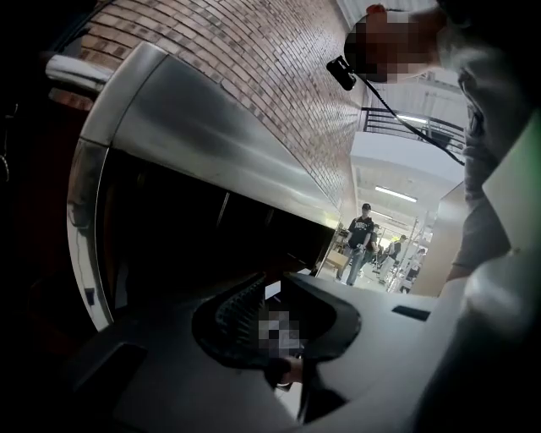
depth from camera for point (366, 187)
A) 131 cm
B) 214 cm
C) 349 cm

C

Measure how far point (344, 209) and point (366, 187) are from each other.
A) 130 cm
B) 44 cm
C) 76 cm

A

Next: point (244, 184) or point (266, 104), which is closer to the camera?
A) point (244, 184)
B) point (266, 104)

A

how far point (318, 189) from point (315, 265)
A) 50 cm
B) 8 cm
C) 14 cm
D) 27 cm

A

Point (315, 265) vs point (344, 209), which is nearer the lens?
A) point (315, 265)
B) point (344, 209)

A

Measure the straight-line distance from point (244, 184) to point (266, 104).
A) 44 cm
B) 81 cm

B

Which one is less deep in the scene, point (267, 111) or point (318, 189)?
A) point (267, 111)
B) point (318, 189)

B

